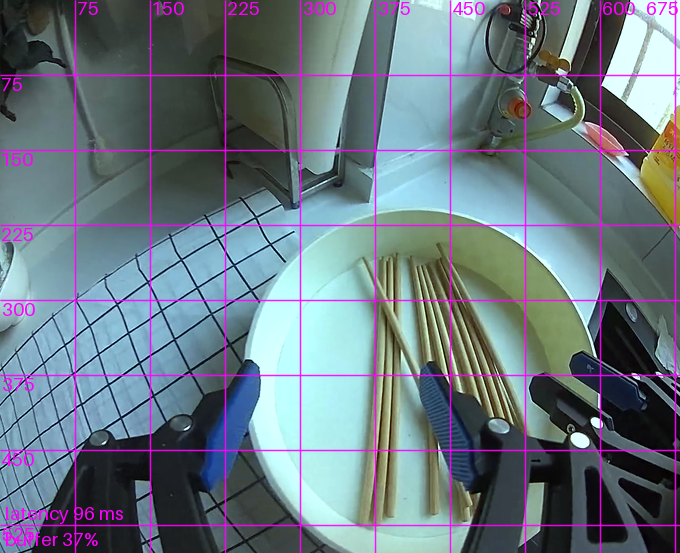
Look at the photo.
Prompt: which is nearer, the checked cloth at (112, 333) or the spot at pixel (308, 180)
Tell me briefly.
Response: The checked cloth at (112, 333), I think.

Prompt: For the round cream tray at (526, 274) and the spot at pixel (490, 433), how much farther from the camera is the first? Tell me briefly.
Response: 0.190 metres, approximately.

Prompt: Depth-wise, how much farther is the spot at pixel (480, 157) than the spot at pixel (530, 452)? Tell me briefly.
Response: Just about 0.418 metres.

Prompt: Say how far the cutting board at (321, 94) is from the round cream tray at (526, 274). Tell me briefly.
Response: Estimated: 0.259 metres.

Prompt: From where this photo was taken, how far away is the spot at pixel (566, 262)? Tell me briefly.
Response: 0.355 metres, roughly.

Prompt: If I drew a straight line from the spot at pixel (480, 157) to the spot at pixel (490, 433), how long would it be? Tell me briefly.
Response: Roughly 0.532 metres in a straight line.

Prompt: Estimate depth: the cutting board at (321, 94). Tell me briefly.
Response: It's about 0.232 metres away.

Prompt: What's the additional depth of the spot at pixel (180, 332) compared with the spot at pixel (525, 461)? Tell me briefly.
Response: Roughly 0.211 metres.

